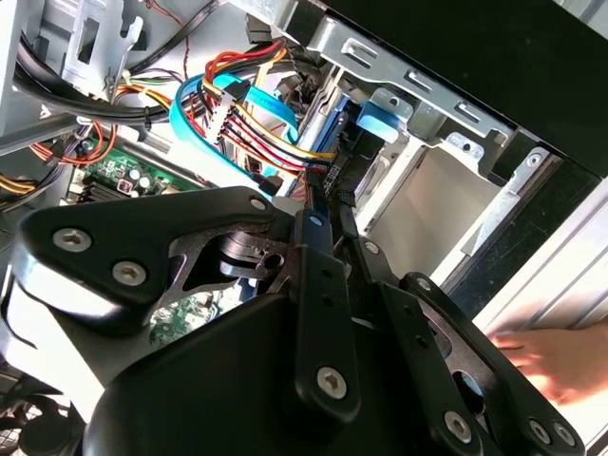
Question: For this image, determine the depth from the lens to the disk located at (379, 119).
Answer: 14.6 cm

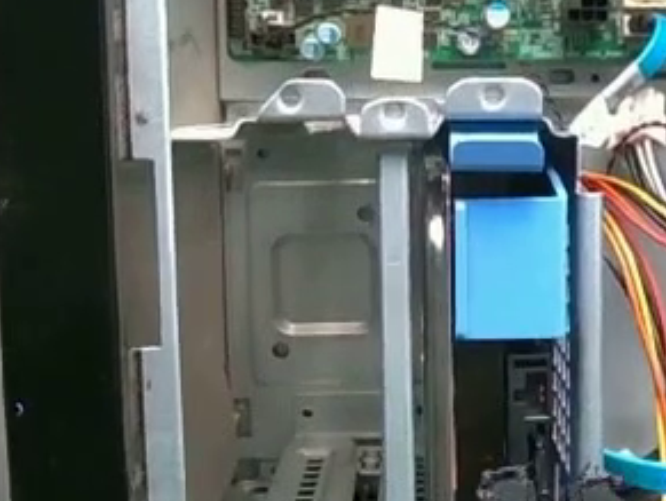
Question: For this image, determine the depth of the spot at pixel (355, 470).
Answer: 30.6 cm

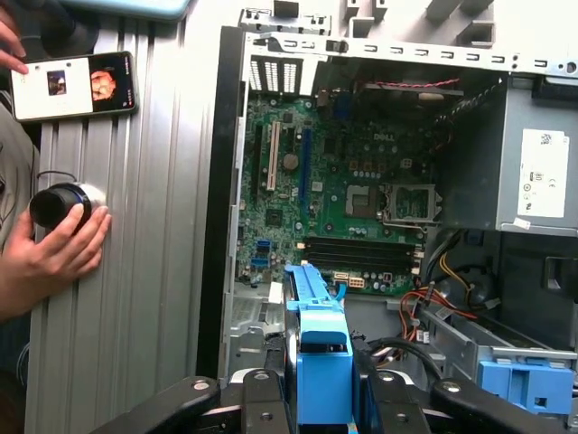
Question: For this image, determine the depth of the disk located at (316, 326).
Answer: 13.8 cm

